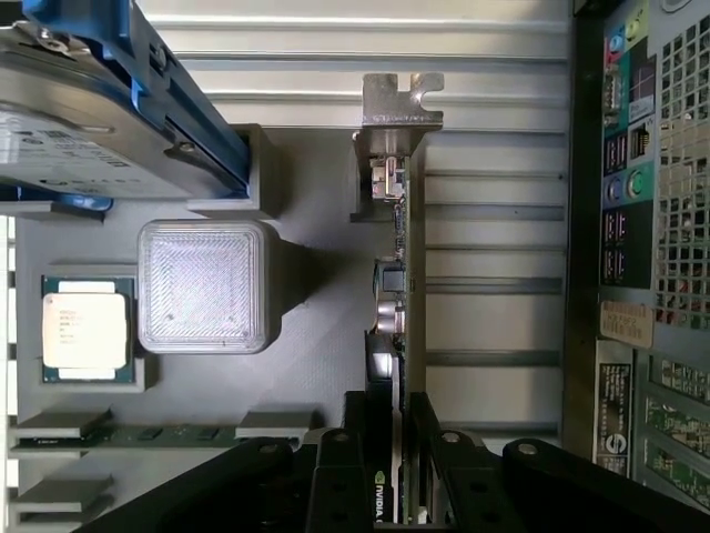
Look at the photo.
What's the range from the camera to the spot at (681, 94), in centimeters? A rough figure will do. approx. 16 centimeters
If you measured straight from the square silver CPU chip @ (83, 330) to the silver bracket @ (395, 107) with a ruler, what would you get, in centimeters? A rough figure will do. approx. 19 centimeters
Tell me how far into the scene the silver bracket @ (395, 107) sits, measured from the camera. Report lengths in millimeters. approx. 132 millimeters
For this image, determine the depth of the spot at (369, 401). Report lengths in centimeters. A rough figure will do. approx. 16 centimeters
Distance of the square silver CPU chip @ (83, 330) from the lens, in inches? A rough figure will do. approx. 8 inches
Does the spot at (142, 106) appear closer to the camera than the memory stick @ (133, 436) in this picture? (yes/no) yes
